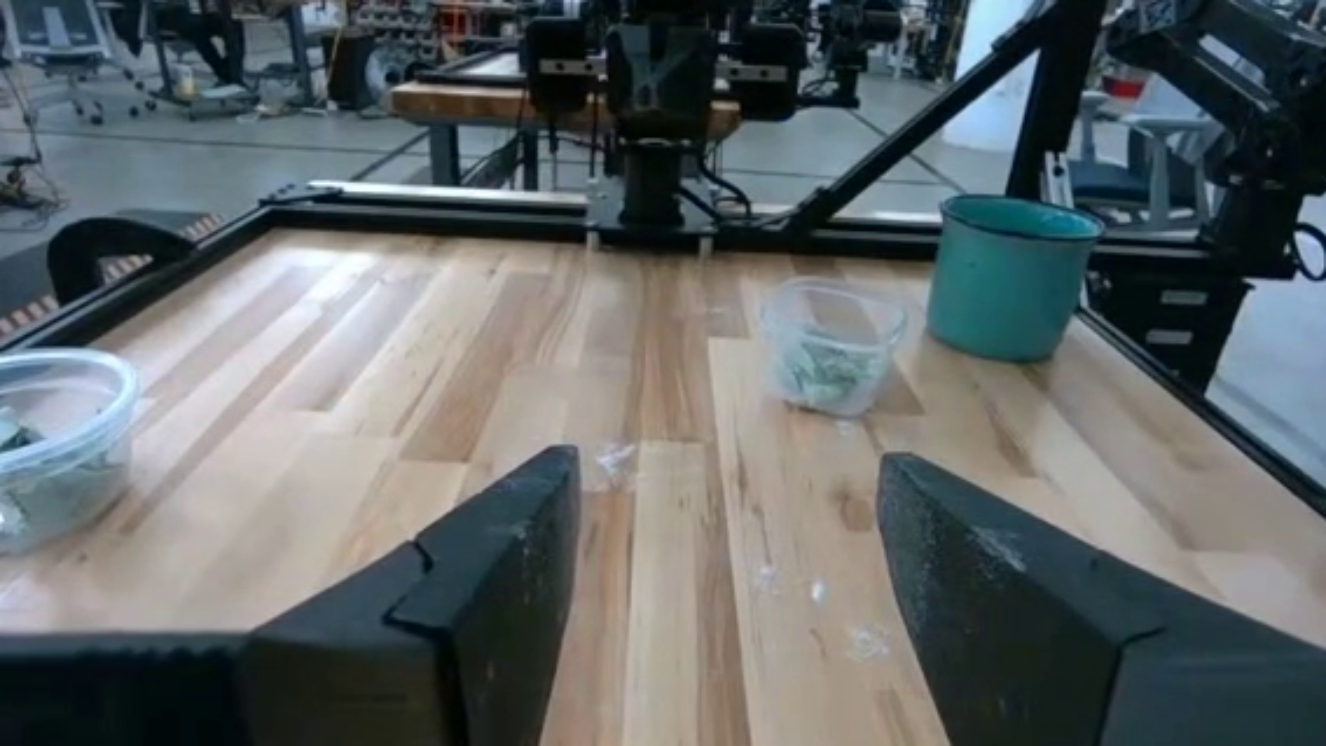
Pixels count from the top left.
- In the real world, how wide is the teal mug seen at (1018, 244)?
- approximately 3.8 inches
